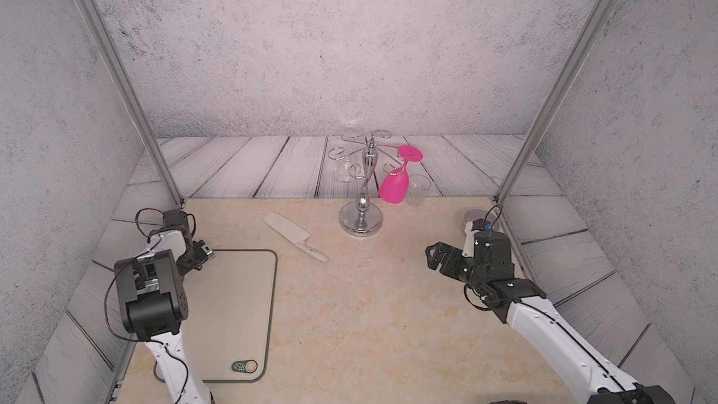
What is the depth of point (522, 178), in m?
1.161
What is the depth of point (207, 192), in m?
1.263
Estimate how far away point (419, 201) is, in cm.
121.7
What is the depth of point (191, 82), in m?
0.949
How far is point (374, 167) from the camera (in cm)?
98.3
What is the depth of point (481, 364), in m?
0.863
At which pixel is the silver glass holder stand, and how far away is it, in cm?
(361, 218), 116.5 cm
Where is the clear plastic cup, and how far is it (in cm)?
(418, 184), 122.1 cm
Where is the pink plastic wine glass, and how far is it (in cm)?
(393, 188), 105.1 cm
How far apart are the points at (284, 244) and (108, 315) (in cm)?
62.3
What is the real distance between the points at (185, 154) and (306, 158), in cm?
40.0
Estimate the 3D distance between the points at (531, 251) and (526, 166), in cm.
27.6
